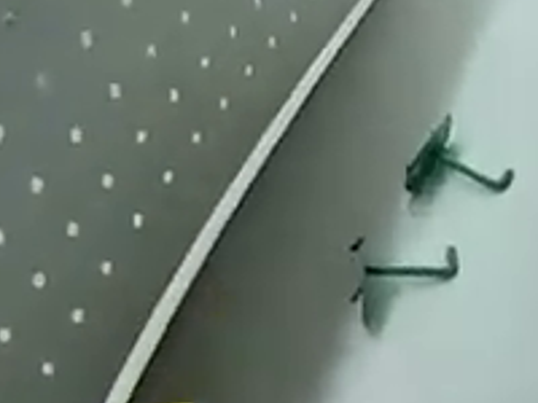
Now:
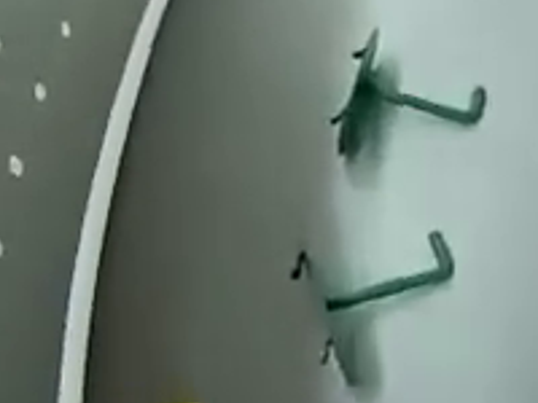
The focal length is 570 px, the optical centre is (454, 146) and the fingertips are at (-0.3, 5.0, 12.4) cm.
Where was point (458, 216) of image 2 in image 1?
[472, 242]
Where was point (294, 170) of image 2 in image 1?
[370, 193]
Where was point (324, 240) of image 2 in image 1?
[378, 236]
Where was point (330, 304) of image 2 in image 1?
[368, 270]
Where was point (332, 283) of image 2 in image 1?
[374, 259]
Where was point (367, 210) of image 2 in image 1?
[414, 228]
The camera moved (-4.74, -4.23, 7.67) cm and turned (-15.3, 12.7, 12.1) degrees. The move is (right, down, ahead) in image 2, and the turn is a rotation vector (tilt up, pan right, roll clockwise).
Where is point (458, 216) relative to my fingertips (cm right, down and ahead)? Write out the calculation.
Match in image 1: (472, 242)
Lens distortion: small
Corrected for the turn = (472, 242) rotated by (15.3, -12.7, -12.1) degrees = (349, 97)
Parallax in y = 97 - 216 = -119 px
Pixels from centre = 97 - 146 = -49 px
Depth = (focal length × move down - pixels from centre × move ahead) / parallax = (570 × (-4.23) - (-49) × 7.67) / (-119) = (-2411.1 - (-375.83)) / (-119) = -2035.27 / (-119) = 17.1 cm
Right of the camera = (x - centre x) × depth / focal length = (458 - 454) × 17.1 / 570 = 0.1 cm
Down from the camera = (y - centre y) × depth / focal length = (216 - 146) × 17.1 / 570 = 2.1 cm
From the fingertips = (right, down, depth) - fingertips = (0.1, 2.1, 17.1) - (-0.3, 5.0, 12.4) = (0.4, -2.9, 4.7) cm
Would the fingertips close on that exact spot? no
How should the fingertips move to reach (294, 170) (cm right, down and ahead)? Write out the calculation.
Match in image 1: (370, 193)
Lens distortion: small
Corrected for the turn = (370, 193) rotated by (15.3, -12.7, -12.1) degrees = (229, 70)
Parallax in y = 70 - 170 = -100 px
Pixels from centre = 70 - 146 = -76 px
Depth = (focal length × move down - pixels from centre × move ahead) / parallax = (570 × (-4.23) - (-76) × 7.67) / (-100) = (-2411.1 - (-582.92)) / (-100) = -1828.18 / (-100) = 18.3 cm
Right of the camera ≈ -5.3 cm
Down from the camera ≈ 0.8 cm
From the fingertips = (right, down, depth) - fingertips = (-5.3, 0.8, 18.3) - (-0.3, 5.0, 12.4) = (-5.0, -4.2, 5.9) cm
Would the fingertips close on that exact spot? no
